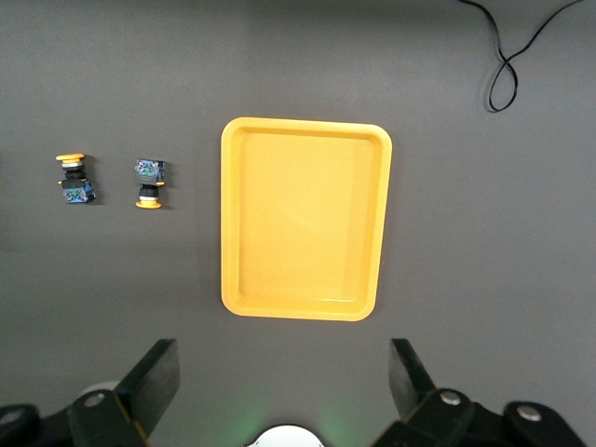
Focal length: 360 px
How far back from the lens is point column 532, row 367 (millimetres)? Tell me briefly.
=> It's roughly 685mm from the lens.
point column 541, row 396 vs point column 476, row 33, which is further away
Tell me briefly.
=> Point column 541, row 396 sits farther back.
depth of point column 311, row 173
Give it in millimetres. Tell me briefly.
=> The camera is 598mm from point column 311, row 173.
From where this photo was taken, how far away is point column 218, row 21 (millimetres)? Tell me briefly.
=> Maybe 546mm.
